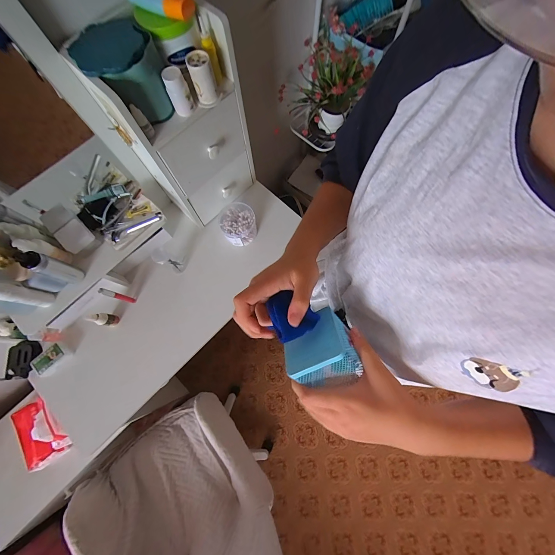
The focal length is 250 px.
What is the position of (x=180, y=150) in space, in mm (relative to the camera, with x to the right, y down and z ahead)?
(-193, -252, 500)

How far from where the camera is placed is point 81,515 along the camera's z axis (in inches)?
29.00

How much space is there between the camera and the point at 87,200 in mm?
625

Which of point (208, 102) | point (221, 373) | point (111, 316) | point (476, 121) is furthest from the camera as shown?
point (221, 373)

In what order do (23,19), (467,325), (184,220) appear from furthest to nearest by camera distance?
(184,220) > (23,19) > (467,325)

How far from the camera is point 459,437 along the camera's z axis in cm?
25.7

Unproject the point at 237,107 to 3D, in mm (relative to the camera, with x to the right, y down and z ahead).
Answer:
(-86, -367, 543)

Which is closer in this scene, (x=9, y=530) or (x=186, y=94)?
(x=186, y=94)

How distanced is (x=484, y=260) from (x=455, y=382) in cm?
12.8

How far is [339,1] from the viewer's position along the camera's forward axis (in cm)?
76.4

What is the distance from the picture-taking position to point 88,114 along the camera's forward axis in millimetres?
467

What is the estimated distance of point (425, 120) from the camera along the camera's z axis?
20.6 cm

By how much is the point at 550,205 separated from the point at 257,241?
0.632 meters

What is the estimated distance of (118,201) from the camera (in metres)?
0.629

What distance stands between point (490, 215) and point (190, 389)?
1.347 metres

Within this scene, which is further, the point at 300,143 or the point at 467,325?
the point at 300,143

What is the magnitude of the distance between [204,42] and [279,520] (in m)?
1.727

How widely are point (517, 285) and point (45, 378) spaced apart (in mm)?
926

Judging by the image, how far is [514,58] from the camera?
0.508ft

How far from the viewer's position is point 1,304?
526 mm

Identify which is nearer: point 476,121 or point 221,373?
point 476,121

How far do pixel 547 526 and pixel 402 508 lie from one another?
0.719 meters

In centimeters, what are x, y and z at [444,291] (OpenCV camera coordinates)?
(14.4, 1.2, 21.8)
